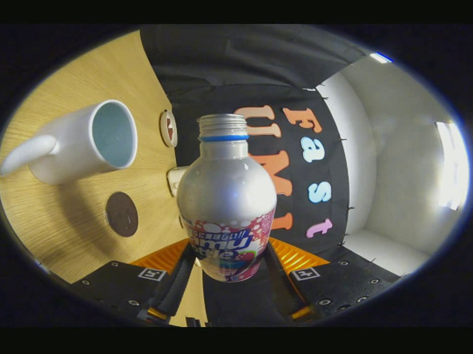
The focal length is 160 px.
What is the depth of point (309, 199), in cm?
86.1
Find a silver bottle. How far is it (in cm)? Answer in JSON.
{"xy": [226, 192], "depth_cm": 8.6}
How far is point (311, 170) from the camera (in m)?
0.842
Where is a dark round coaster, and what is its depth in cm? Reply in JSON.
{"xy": [120, 207], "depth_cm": 23.9}
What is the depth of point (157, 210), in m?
0.431
